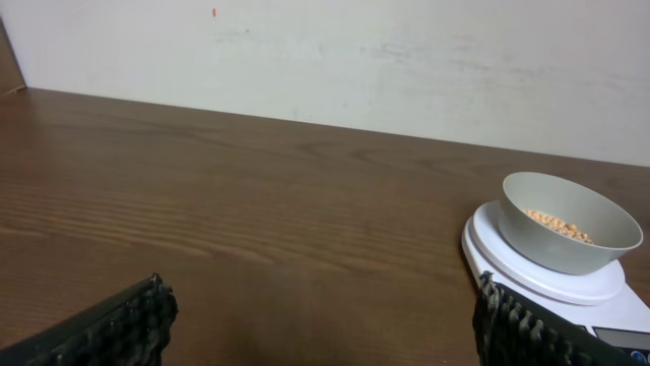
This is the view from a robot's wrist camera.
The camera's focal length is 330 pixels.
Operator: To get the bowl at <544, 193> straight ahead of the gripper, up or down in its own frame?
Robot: Shift down.
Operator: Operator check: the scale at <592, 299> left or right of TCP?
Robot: Pretty sure it's right.
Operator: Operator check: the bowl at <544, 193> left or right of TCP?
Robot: Pretty sure it's right.
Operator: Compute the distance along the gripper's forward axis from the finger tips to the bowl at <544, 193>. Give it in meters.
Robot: Looks like 0.249 meters.
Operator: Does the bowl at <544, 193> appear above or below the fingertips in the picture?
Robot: In the picture, the bowl at <544, 193> is above the fingertips.
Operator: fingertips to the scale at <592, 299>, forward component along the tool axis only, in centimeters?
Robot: 14.2 centimeters more.
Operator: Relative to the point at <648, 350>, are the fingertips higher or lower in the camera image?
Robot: In the camera image, the fingertips appear higher than the point at <648, 350>.
